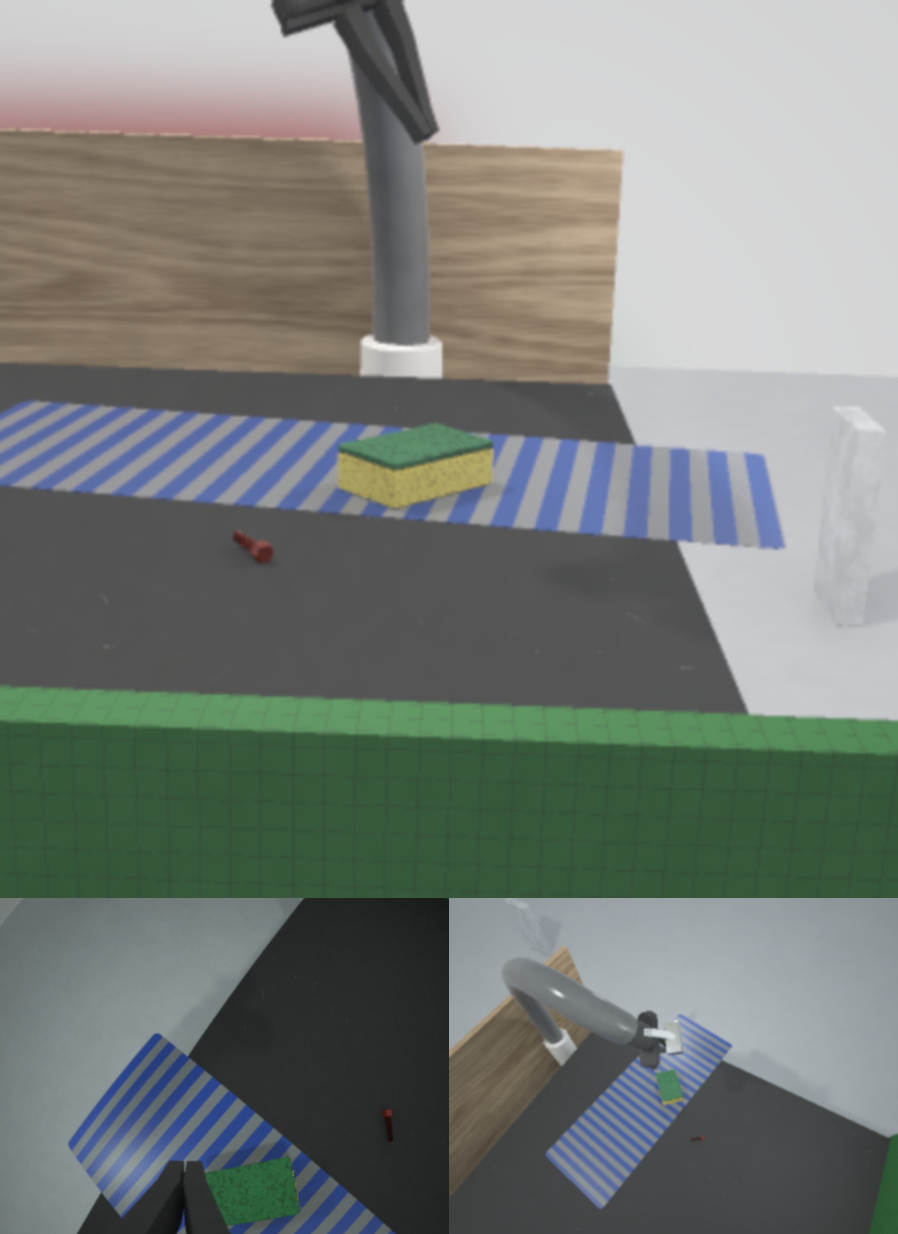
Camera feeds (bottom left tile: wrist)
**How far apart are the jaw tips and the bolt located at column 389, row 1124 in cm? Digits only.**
31.0

